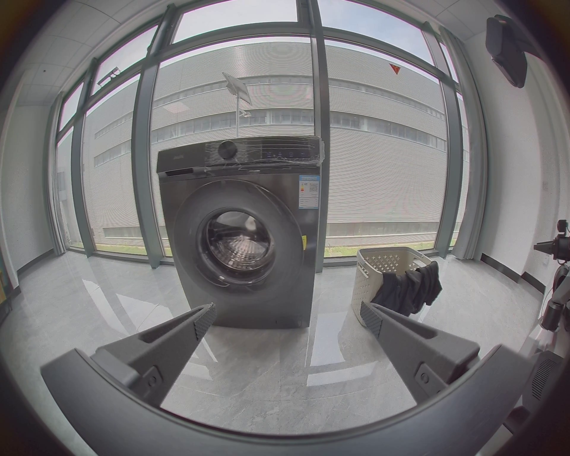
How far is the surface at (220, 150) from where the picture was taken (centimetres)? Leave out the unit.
43.0
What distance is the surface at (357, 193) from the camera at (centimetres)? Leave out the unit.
114.7
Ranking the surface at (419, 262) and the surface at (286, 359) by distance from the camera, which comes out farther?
surface at (419, 262)
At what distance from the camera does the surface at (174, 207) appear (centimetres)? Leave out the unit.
48.8
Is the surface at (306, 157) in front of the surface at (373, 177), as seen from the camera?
yes
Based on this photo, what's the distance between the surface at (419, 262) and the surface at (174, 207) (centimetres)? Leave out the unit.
118.2
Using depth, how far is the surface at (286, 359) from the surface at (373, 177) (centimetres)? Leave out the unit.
132.6
